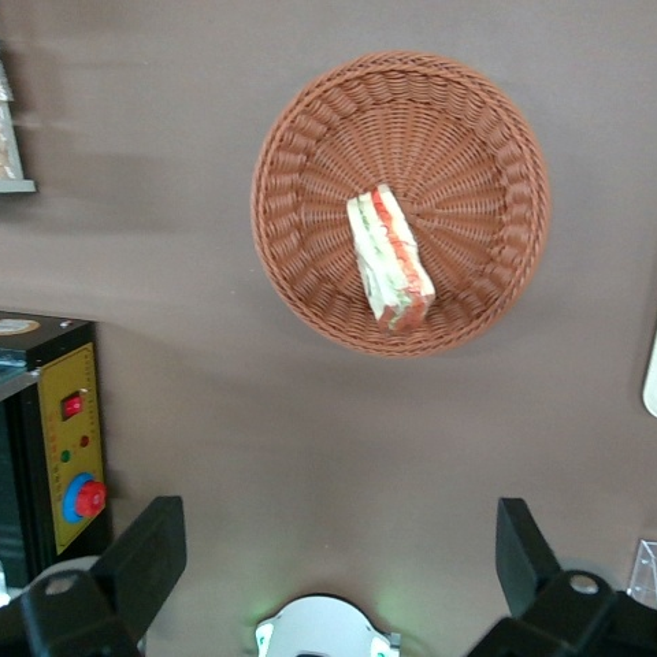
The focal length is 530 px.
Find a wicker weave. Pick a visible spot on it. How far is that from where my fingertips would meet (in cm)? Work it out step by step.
Where the fingertips would meet: at (344, 505), depth ~ 16.3 cm
Wicker weave: at (412, 122), depth ~ 53.7 cm
Ahead = object depth - fingertip depth = 53.7 - 16.3 = 37.4 cm
Right of the fingertips ~ 4.1 cm
Down from the fingertips ~ -26.8 cm
Straight-line distance = sqrt(ahead**2 + right**2 + down**2) = sqrt(37.4**2 + 4.1**2 + (-26.8)**2) = 46.2 cm
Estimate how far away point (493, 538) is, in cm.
68.5
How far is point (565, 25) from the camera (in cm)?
51.2
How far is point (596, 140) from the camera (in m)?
0.538
